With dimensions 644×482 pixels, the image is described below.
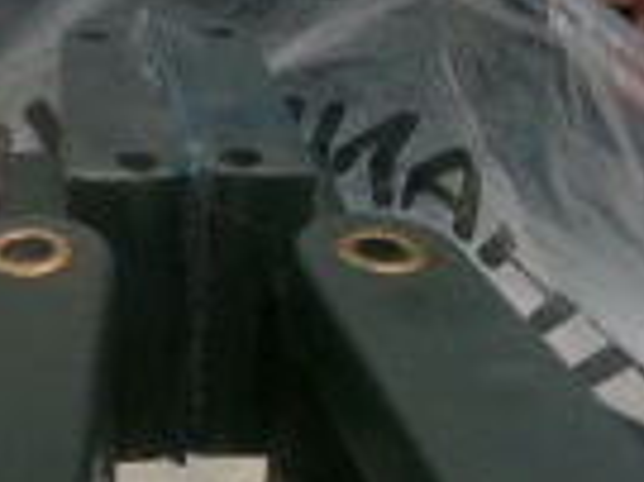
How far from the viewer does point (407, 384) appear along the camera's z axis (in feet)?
0.221

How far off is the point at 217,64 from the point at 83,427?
0.201 feet

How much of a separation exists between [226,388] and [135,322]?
1.0 centimetres

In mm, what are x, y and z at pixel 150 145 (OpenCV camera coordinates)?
(-15, -9, 92)

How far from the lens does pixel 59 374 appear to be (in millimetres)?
64

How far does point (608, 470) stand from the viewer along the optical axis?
6.2cm

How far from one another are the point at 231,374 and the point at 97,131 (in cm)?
2.5

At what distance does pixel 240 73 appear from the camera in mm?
110

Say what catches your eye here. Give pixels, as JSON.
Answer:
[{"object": "bag", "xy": [512, 93]}]

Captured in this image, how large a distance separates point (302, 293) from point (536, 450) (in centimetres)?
2.2

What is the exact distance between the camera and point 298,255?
0.081 m

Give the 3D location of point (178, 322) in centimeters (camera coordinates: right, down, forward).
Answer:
(-1.3, 0.7, 9.1)

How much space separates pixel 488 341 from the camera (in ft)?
0.238

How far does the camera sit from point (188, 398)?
94mm

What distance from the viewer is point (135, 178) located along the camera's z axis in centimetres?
8.7
